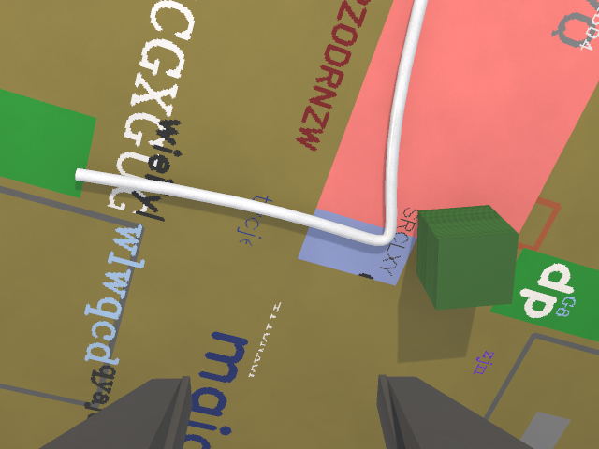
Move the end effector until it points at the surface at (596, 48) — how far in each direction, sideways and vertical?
15.4 centimetres to the right, 2.4 centimetres up.
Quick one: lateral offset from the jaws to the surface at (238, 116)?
2.3 centimetres to the left.
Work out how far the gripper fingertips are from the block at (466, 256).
21.6 centimetres.
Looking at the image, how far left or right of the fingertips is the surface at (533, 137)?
12.9 centimetres to the right.
